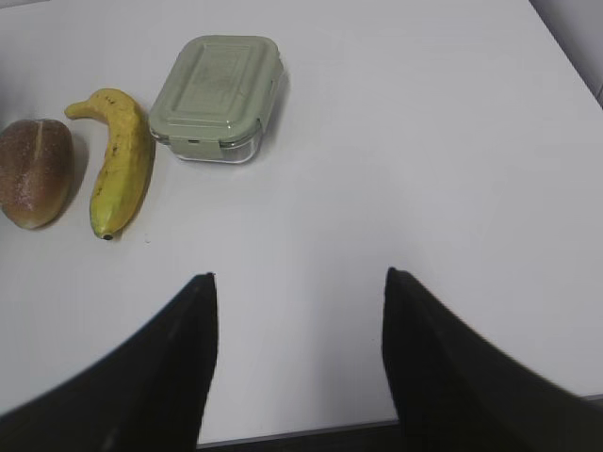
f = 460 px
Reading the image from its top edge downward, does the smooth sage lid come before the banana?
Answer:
Yes
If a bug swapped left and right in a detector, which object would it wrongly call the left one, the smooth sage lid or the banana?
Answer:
The smooth sage lid
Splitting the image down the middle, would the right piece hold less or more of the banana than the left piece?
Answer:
Less
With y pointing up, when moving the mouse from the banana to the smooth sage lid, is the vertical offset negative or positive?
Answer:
Positive
